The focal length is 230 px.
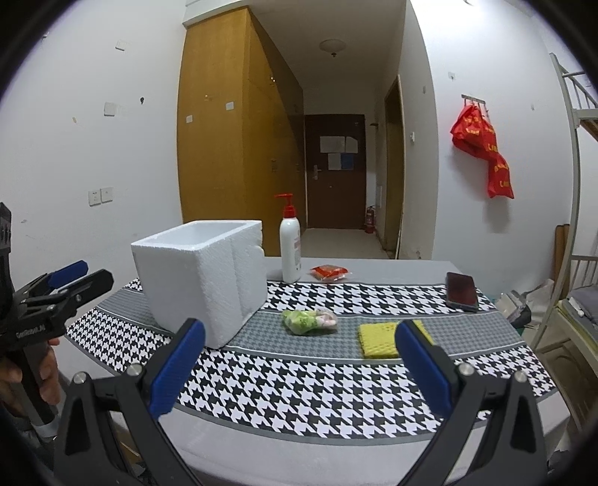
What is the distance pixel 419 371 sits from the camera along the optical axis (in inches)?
3.03

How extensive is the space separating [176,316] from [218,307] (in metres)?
0.086

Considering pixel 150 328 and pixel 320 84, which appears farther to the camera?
pixel 320 84

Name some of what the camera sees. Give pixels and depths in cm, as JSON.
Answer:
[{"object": "white foam box", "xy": [204, 280], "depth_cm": 27.3}, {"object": "houndstooth tablecloth", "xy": [299, 389], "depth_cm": 24.8}, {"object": "yellow sponge", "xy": [381, 338], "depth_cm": 30.2}, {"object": "green soft packet", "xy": [308, 322], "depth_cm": 34.1}]

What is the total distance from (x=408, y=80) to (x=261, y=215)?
1.759 metres

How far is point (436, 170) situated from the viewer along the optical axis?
1.161 meters

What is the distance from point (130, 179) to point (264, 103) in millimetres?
1281

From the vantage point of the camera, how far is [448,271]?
1.756 feet

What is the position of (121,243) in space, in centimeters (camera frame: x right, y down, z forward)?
(-107.4, -6.9, 107.7)

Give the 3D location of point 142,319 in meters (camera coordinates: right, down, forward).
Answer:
(-0.320, 0.132, 0.374)

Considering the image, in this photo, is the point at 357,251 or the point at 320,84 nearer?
the point at 357,251

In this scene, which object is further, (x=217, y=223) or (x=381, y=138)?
(x=381, y=138)

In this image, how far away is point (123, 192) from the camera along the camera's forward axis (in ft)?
3.442

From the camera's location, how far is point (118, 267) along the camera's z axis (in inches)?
41.71

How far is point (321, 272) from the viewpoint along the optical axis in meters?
0.532

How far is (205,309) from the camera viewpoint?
0.284 meters

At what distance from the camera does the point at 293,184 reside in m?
3.044

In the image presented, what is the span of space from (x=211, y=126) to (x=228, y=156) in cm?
28.3
